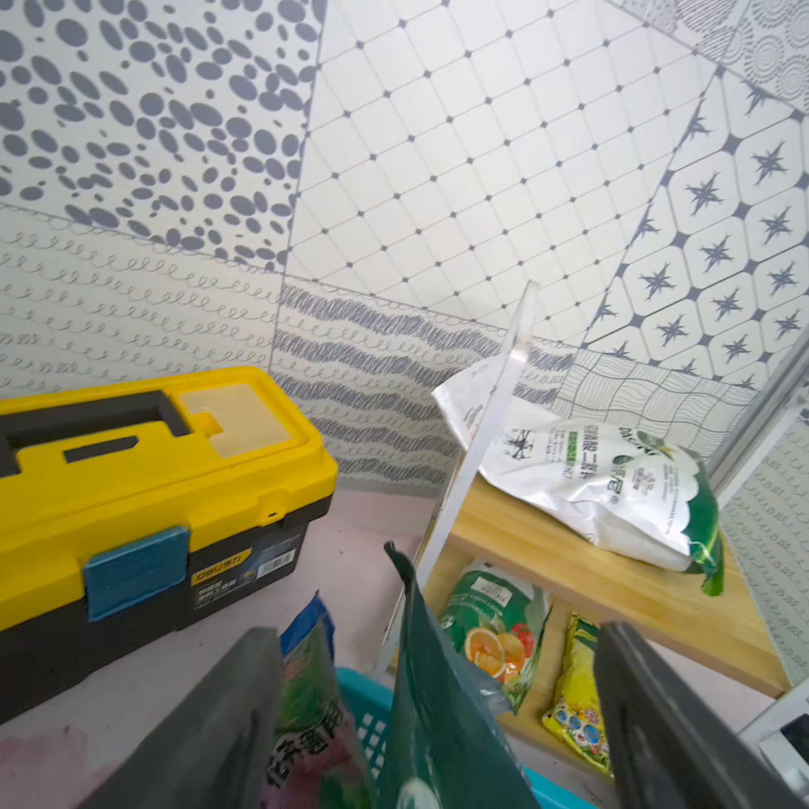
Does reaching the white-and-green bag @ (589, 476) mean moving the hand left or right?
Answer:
right
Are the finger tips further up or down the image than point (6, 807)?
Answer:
up
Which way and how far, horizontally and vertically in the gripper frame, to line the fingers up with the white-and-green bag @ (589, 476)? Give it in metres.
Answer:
right 0.132m; down 0.152m
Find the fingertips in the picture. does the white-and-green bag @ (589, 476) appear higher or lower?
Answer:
higher
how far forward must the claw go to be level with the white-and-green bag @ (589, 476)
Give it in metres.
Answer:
0.261m
